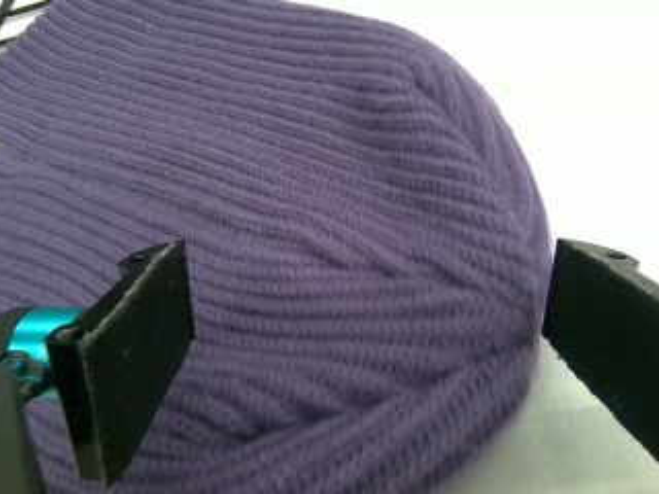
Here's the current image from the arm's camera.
Input: How far away does the surface at (627, 159) sit from the point where this was shot in inches?
Output: 5.3 inches
Input: Give me the depth of the surface at (77, 408). I need it in inches.
Output: 2.5 inches
Input: Work out how far the surface at (330, 106) is from the camera's viewpoint. I need it in inches.
Output: 5.7 inches
Input: Any idea how far the surface at (75, 418) is from the surface at (627, 159) in inches?
Output: 6.0 inches
Input: Please tell me the depth of the surface at (75, 418) as seen from the camera. I need it in inches.
Output: 2.5 inches
